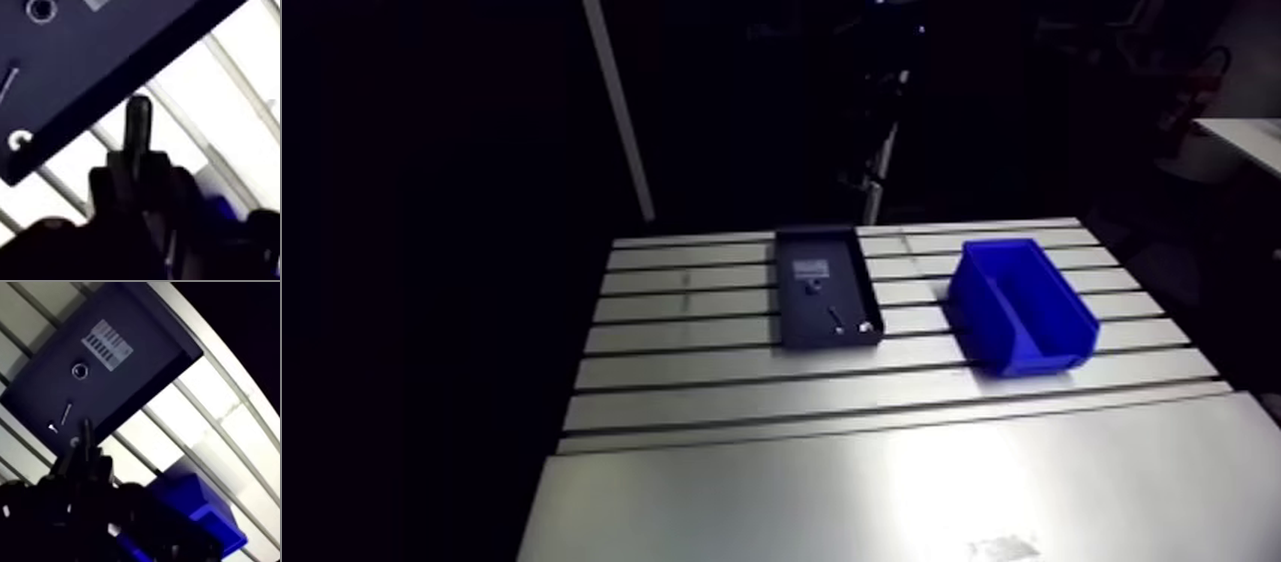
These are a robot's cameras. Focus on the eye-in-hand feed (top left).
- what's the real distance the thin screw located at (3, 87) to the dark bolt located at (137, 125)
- My estimate is 17.8 centimetres.
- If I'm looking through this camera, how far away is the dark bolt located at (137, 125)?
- 17.7 centimetres from the camera.
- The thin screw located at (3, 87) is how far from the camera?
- It's roughly 32.9 centimetres from the lens.
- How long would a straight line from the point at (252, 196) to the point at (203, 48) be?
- ~13.5 centimetres
